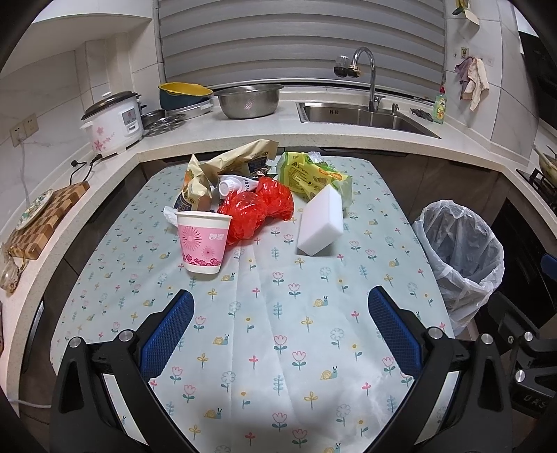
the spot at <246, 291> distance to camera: 28.7 centimetres.
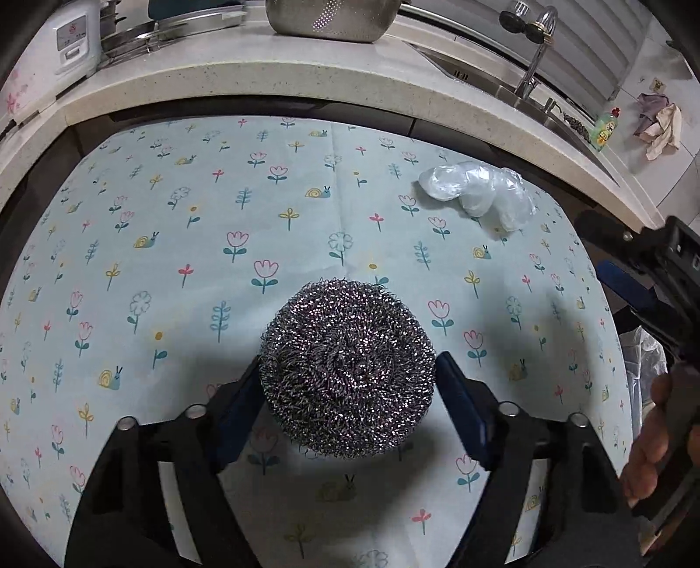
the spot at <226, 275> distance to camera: 14.8 centimetres.
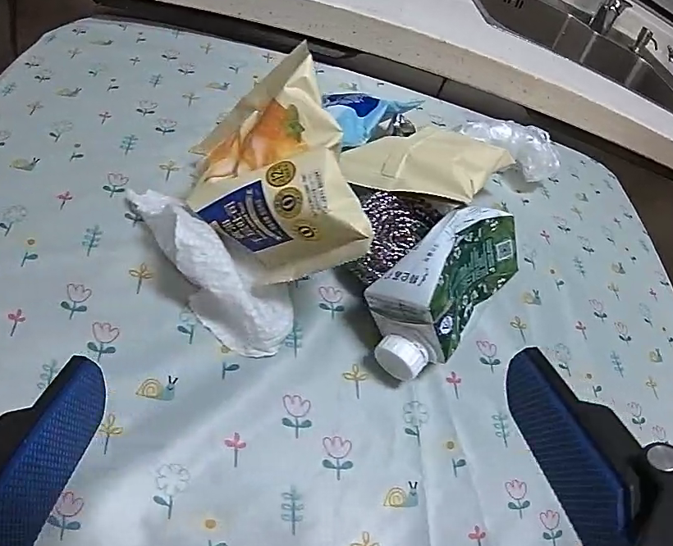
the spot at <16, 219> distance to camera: 27.4 centimetres.
